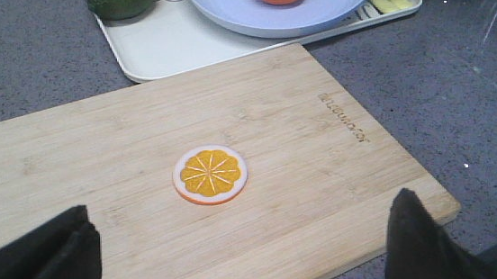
**Question:** The orange slice — depth (millimeters)? A rough figure will do. Number only.
**Answer:** 340

**Question:** Before I pick it up, is the orange slice wider than 100 mm? Answer yes or no.
**Answer:** no

**Question:** How far does the white tray lie from the point of view of this shot (millimeters)? A rough figure will do. Number only.
**Answer:** 490

